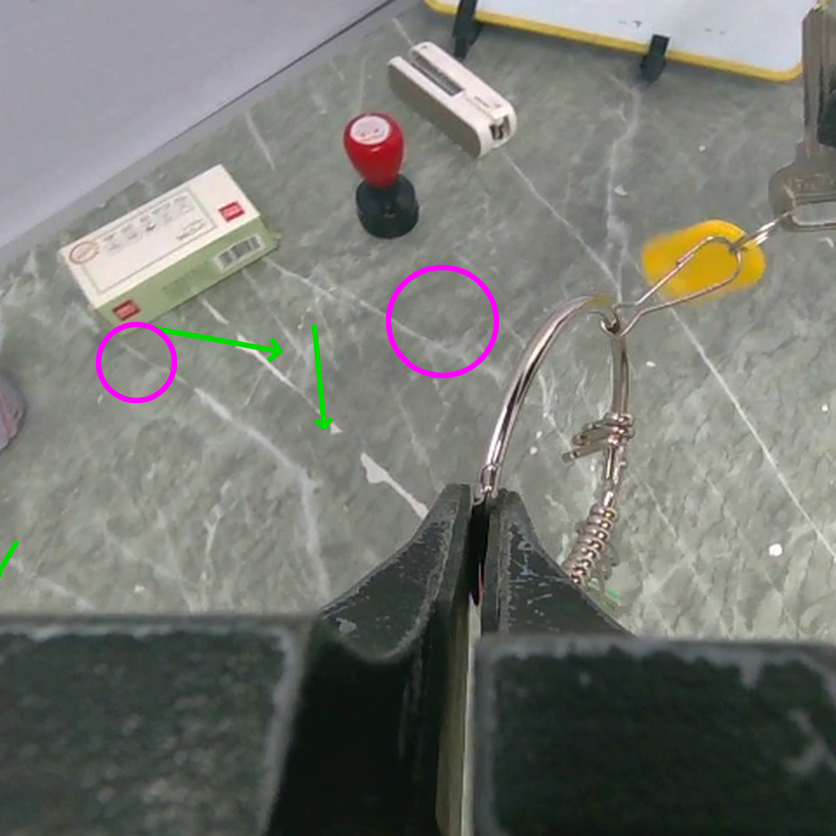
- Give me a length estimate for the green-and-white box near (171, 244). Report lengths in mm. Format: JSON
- {"result_mm": 110}
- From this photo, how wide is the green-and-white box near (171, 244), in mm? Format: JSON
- {"result_mm": 63}
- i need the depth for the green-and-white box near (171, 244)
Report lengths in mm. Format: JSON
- {"result_mm": 408}
